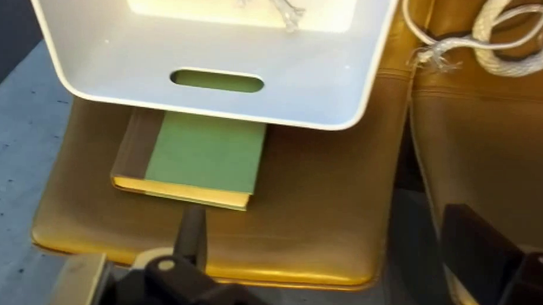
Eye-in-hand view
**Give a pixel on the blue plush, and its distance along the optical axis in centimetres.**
not in this picture

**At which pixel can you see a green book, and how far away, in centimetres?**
(207,152), 43.9 cm

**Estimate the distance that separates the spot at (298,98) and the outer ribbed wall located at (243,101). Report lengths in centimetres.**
not found

